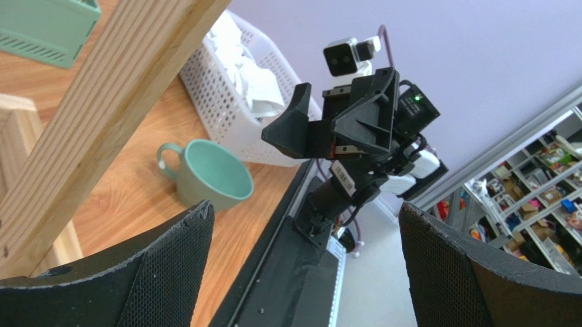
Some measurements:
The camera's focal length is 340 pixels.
I need to line up with the basket seen at (232, 125). How far sideways?
Answer: 0.105 m to the left.
how far do the fingers have to go forward to get to the basket seen at (232, 125)
Answer: 0.265 m.
